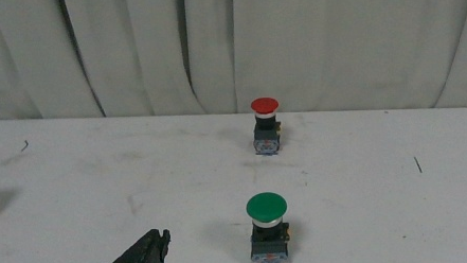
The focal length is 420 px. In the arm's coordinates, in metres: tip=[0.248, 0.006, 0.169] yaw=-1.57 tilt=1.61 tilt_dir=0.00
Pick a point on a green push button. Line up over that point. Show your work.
Green push button: pixel (267, 230)
Where the gripper would land: below the picture
Offset right in the picture ~ -0.032 m
Offset up in the picture ~ 0.230 m
Picture right, in the arm's axes = (cos(yaw), sin(yaw)) = (cos(-1.57), sin(-1.57)) = (0.001, -1.000)
Picture up, in the arm's axes = (-sin(yaw), cos(yaw)) = (1.000, 0.001)
Move = offset right * picture right + offset up * picture up = -0.032 * (0.001, -1.000) + 0.230 * (1.000, 0.001) = (0.230, 0.032) m
Goal = tip + move = (0.248, 0.006) + (0.230, 0.032) = (0.478, 0.038) m
Length of the move = sqrt(0.230**2 + 0.032**2) = 0.232 m
Lined up to begin with (within 0.02 m)? 0.232 >= 0.02, so no
